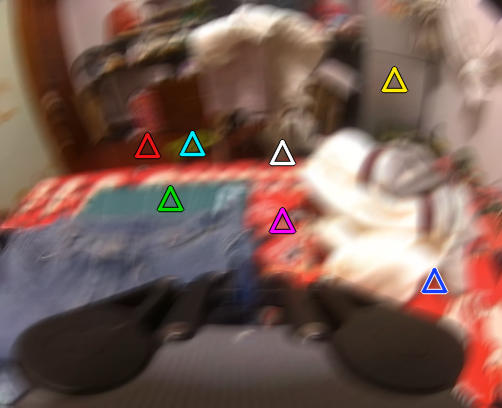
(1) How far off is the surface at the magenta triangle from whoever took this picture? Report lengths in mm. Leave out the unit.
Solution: 274
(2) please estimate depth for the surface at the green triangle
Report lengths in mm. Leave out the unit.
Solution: 336
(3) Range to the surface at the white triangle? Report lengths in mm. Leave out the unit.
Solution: 1022
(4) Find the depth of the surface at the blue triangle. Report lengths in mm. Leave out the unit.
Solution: 170
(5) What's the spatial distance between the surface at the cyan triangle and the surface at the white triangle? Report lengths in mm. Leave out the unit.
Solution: 756
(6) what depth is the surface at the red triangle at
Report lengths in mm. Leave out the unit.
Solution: 1807
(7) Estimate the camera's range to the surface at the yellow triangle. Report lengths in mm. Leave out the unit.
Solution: 1086
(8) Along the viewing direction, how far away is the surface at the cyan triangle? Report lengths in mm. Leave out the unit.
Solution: 1533
